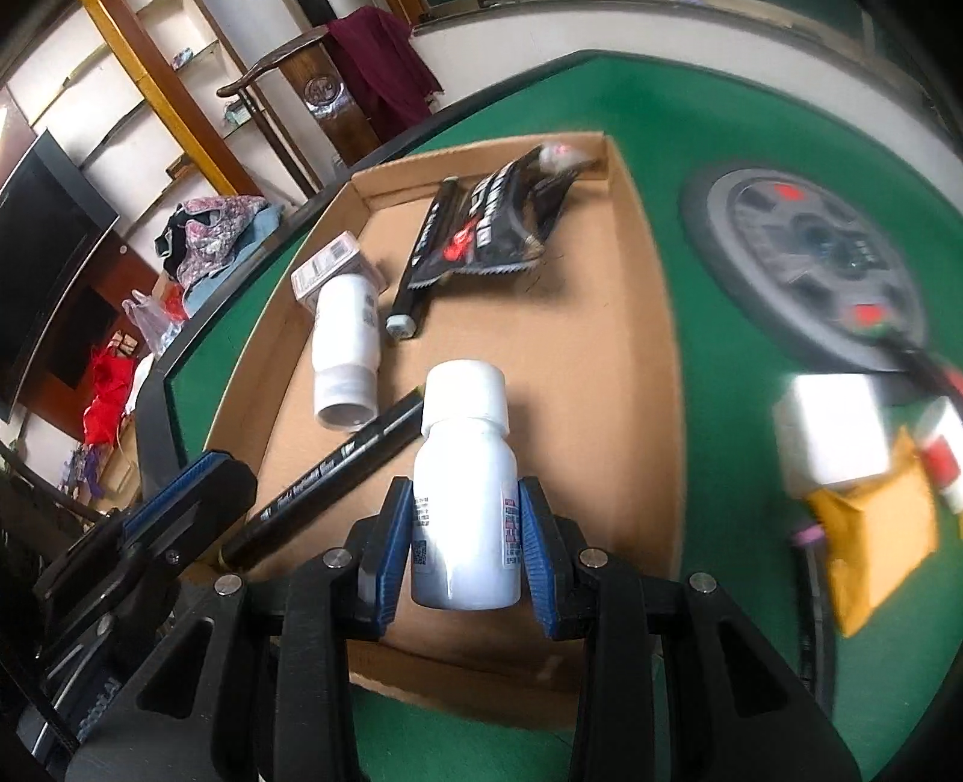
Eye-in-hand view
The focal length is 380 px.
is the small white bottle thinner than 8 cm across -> Yes
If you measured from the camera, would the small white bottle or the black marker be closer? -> The small white bottle
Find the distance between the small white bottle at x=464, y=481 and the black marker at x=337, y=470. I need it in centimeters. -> Around 7.0 cm
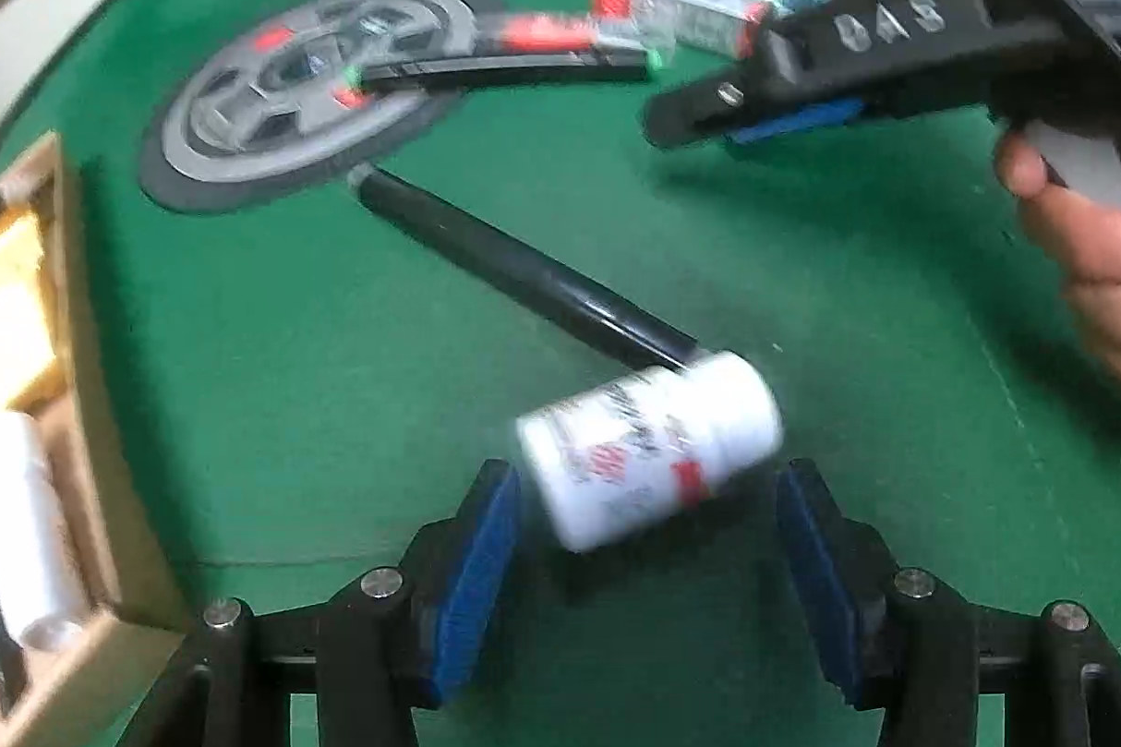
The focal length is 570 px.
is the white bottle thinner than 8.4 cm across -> Yes
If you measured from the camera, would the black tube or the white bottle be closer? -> The white bottle
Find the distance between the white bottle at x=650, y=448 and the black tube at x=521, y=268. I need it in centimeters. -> Around 7.7 cm
